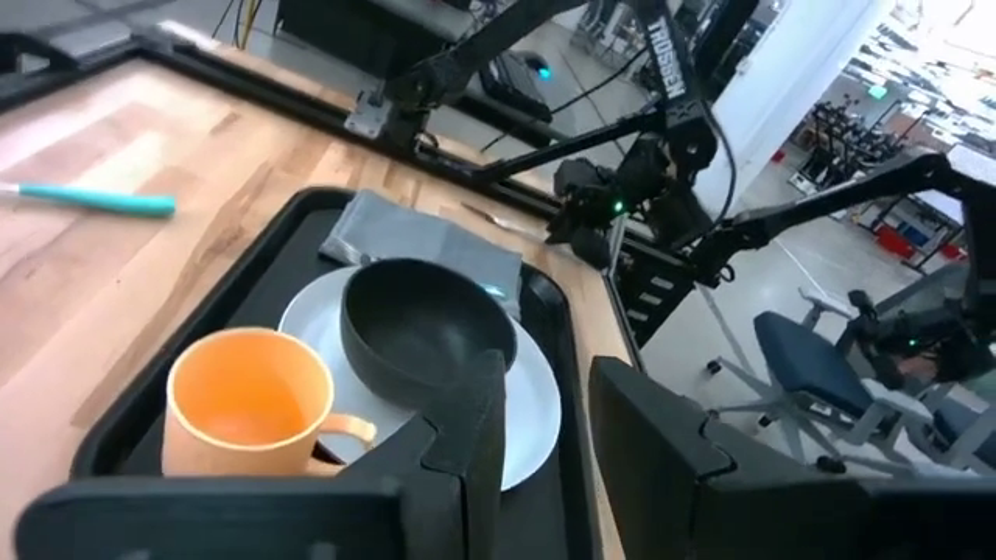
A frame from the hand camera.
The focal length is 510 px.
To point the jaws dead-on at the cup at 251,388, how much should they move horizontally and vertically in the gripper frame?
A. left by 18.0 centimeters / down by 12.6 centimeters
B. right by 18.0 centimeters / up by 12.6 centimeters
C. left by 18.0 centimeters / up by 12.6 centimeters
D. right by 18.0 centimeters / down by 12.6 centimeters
A.
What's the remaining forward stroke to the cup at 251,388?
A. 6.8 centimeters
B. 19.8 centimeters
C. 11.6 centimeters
B.
